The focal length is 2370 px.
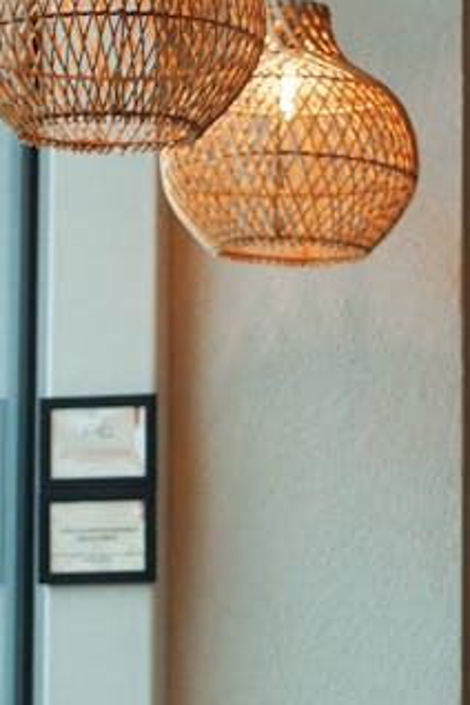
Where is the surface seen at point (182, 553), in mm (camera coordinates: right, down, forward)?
(-103, 396, 4665)

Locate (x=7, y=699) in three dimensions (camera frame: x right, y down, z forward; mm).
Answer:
(-437, 666, 4523)

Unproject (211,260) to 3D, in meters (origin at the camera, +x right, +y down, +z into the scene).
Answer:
(-0.05, -0.18, 4.73)

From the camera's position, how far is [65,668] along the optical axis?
15.0 feet

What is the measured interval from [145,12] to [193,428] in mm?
1533

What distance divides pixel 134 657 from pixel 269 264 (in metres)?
0.80

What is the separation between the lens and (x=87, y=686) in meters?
4.57

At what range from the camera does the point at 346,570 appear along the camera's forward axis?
452cm

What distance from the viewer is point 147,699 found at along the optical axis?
4.55m

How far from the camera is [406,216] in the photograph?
460 cm

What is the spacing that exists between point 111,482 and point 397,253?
0.71 meters

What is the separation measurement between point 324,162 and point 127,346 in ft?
2.97

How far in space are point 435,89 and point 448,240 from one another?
0.99 ft

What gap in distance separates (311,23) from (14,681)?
1.43 m

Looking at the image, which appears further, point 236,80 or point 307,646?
point 307,646

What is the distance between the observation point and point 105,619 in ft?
15.0

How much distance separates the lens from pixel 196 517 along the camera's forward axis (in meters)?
4.66

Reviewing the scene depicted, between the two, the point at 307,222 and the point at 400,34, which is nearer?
the point at 307,222

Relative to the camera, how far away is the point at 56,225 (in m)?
4.73

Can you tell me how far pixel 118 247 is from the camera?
15.4 ft
